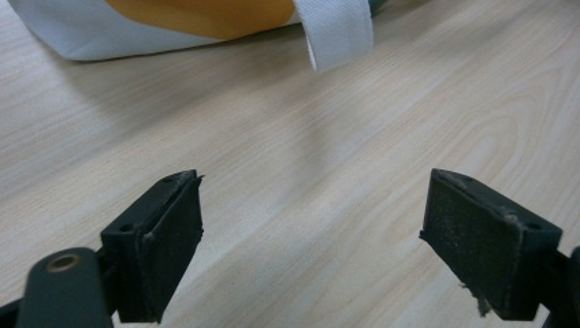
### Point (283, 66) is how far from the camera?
About 0.195 meters.

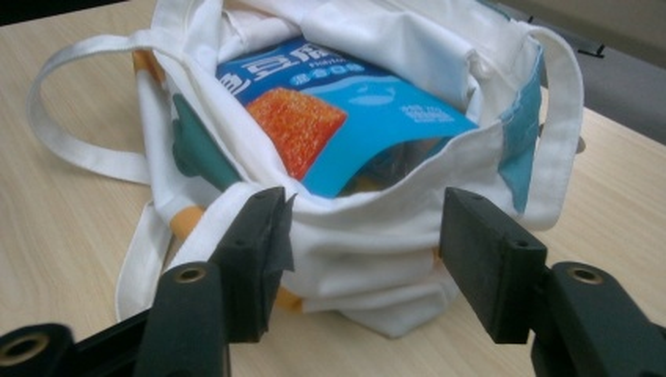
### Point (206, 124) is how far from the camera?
About 0.194 meters.

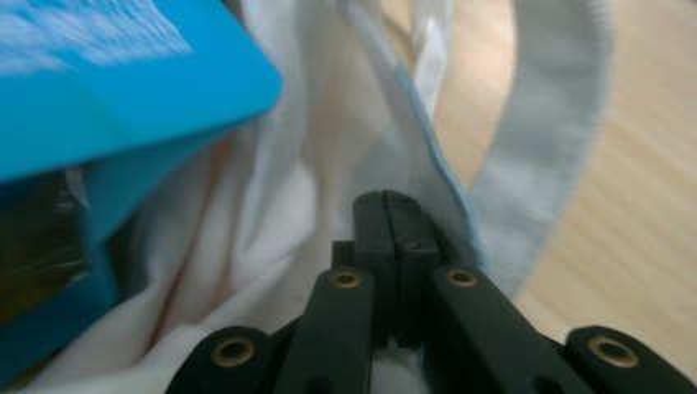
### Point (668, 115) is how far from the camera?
About 0.172 meters.

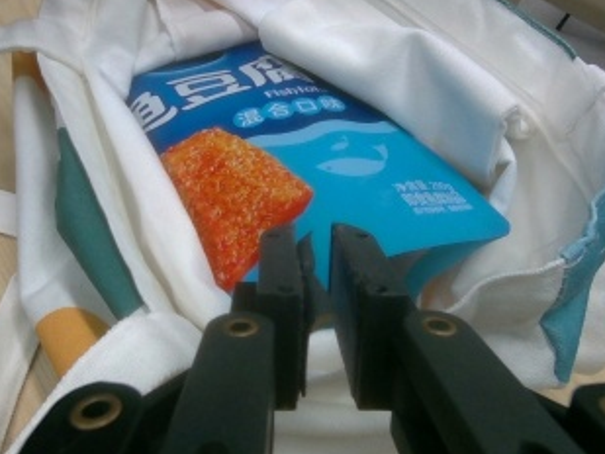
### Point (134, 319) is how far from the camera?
About 0.115 meters.

